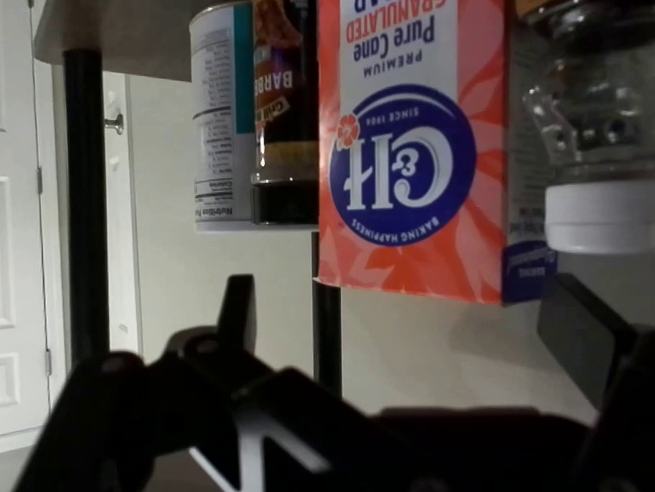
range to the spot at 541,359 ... 50.9 centimeters
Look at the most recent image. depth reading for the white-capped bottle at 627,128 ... 14.1 centimeters
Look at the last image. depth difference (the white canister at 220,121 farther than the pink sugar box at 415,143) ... 11.9 centimeters
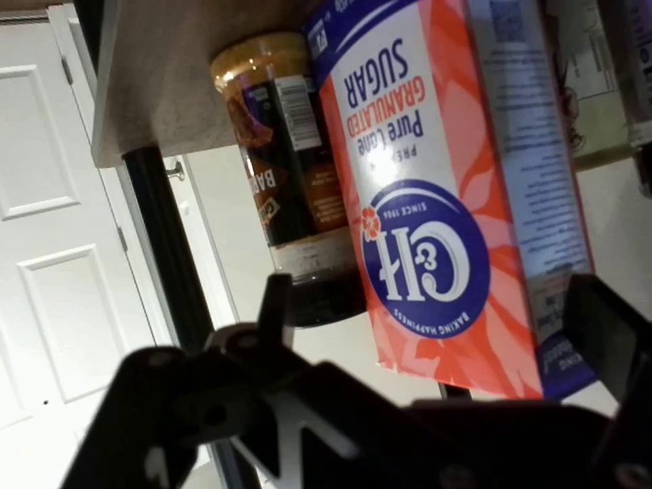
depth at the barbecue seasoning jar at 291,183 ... 23.7 centimeters
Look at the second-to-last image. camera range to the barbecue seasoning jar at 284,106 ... 26.2 centimeters
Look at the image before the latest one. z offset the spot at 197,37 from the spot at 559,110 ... 18.1 centimeters
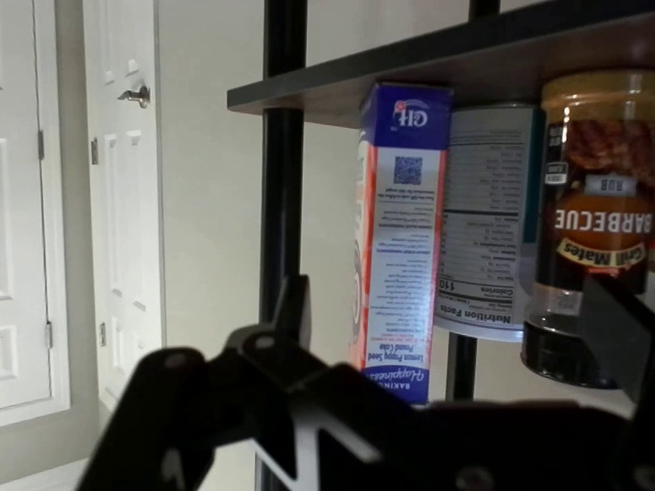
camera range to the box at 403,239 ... 25.9 centimeters
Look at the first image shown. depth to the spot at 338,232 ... 23.0 centimeters
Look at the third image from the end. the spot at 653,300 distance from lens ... 42.9 centimeters
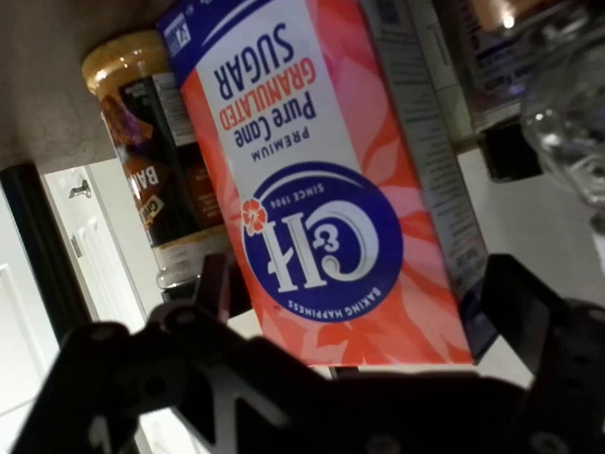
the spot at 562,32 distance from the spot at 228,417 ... 10.4 centimeters
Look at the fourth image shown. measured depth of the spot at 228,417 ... 9.7 centimeters
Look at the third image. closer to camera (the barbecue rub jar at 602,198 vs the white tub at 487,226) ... the barbecue rub jar
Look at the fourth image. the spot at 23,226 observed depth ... 34.2 centimeters
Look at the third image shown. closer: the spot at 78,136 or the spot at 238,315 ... the spot at 238,315
